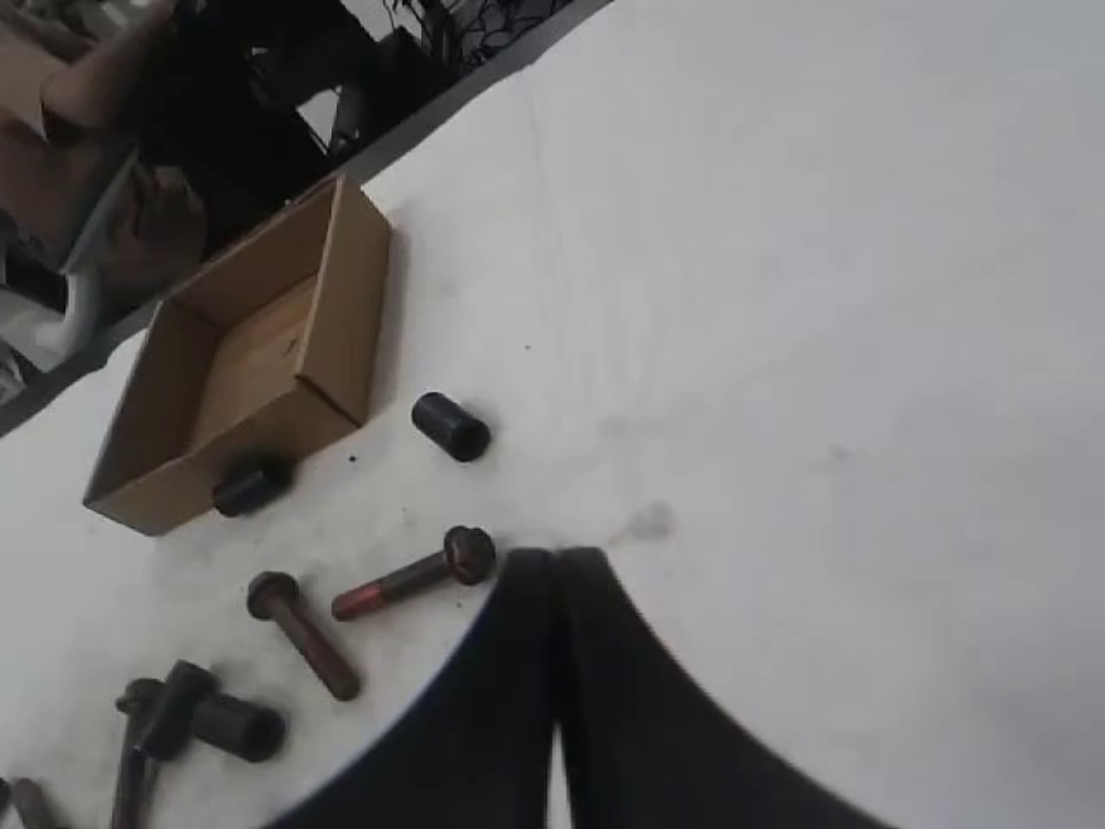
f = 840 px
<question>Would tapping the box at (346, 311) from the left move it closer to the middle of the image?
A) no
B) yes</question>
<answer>B) yes</answer>
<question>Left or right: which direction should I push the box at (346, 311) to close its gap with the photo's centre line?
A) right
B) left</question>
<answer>A) right</answer>
